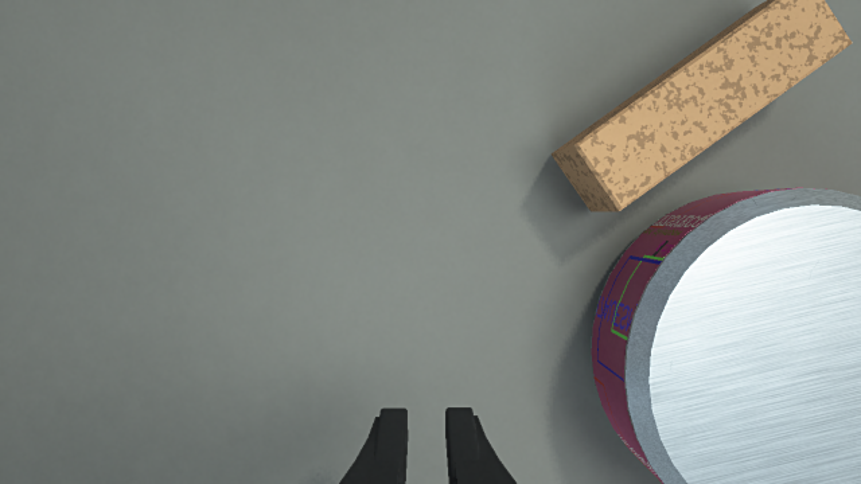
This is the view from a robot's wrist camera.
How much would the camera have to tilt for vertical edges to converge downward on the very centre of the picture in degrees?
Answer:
4
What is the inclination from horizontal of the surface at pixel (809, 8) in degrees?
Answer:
0
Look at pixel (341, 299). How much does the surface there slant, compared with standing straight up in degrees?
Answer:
90
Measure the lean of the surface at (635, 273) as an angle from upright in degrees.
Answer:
0
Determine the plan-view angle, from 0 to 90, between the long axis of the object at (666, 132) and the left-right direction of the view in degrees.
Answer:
36
